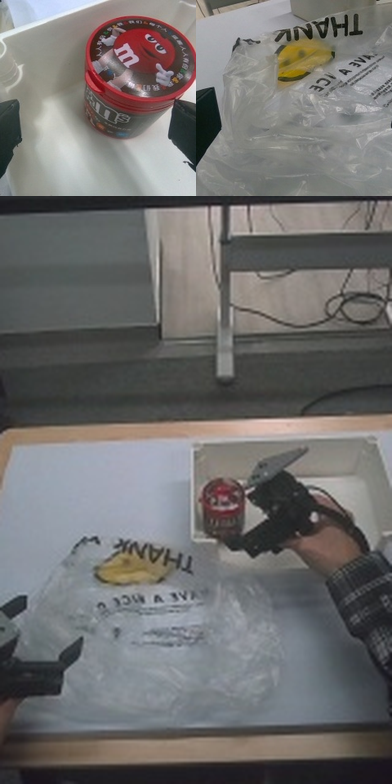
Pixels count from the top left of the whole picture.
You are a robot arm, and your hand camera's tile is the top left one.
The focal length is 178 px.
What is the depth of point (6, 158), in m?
0.08
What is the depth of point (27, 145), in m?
0.14
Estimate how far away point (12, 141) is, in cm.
8.2
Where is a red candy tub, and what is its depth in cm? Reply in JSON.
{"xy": [140, 77], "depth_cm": 9.3}
